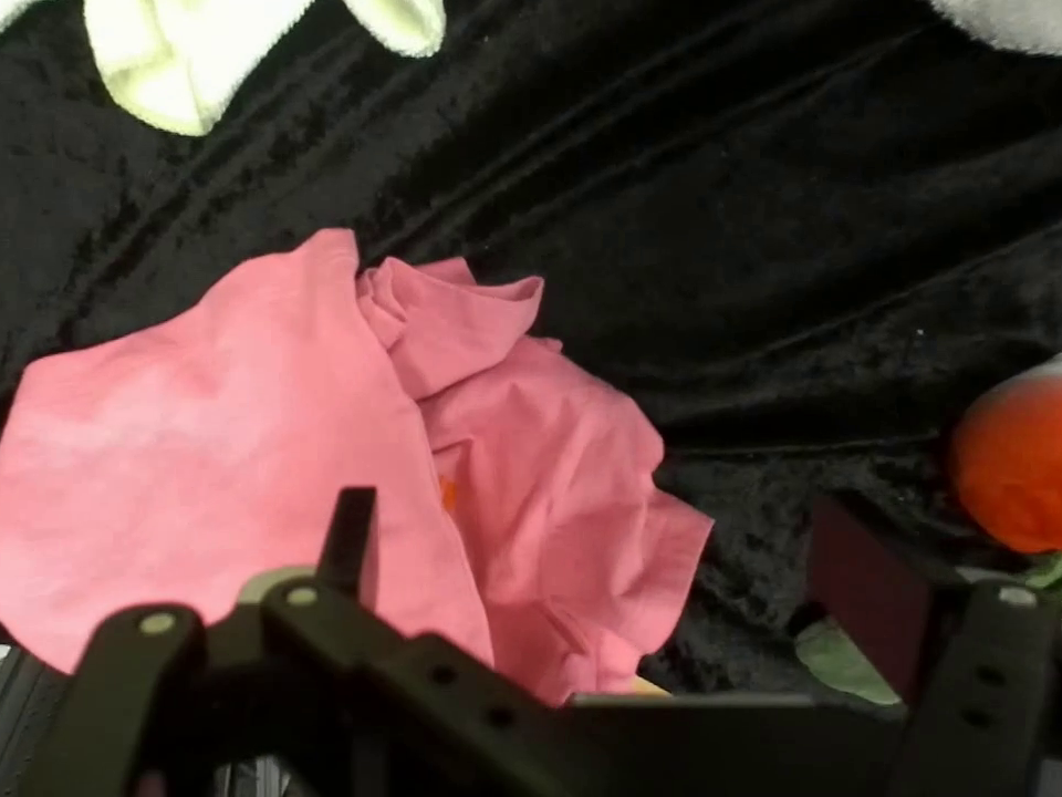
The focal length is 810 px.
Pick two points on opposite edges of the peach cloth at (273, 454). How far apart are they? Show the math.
Actual span: about 24.1 cm
Opposite edges: (3, 437), (651, 479)
Apparent span = sqrt((651 - 3)^2 + (479 - 437)^2) = 649 px
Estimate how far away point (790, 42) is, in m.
0.281
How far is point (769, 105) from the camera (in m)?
0.289
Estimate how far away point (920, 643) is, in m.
0.126
